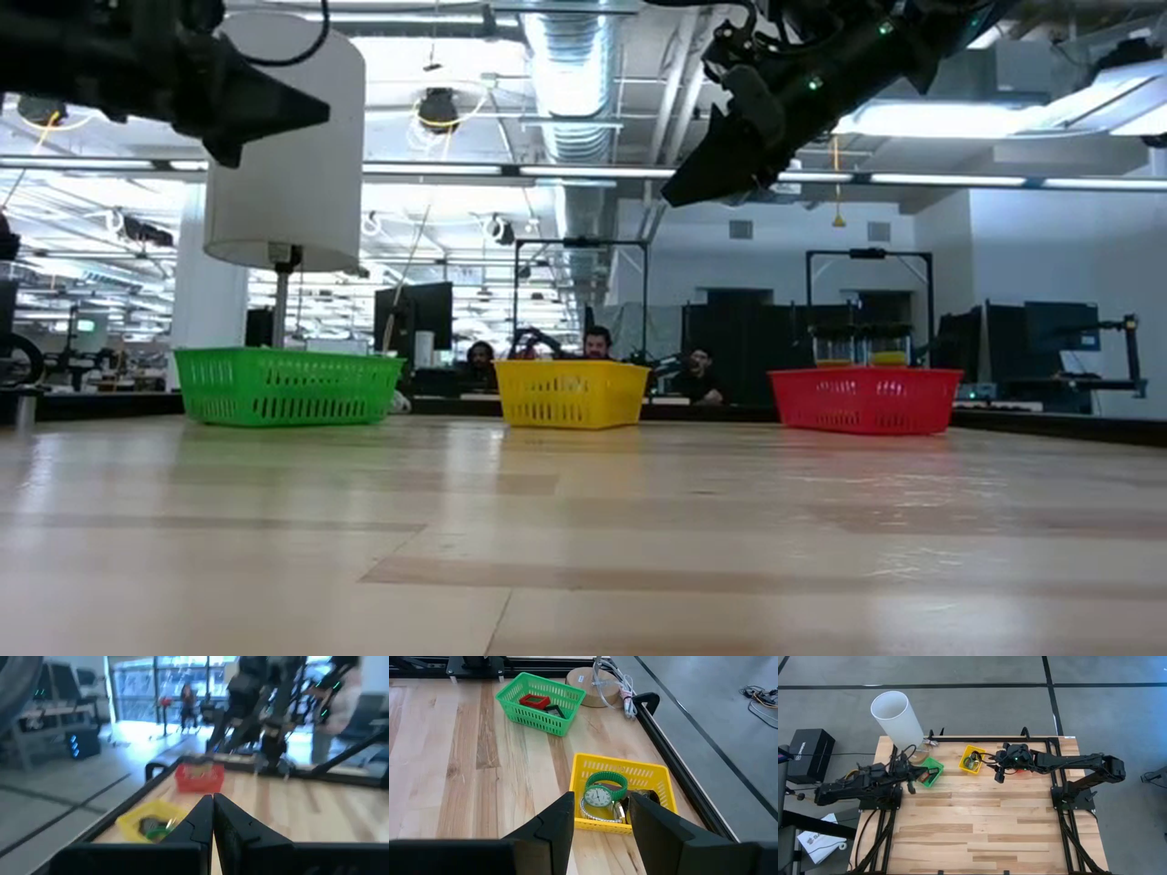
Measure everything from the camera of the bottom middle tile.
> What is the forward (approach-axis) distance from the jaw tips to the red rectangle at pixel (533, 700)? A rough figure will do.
35 centimeters.
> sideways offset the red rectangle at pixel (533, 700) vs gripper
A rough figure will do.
12 centimeters left.
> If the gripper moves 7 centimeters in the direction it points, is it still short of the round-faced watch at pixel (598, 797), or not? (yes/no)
Yes.
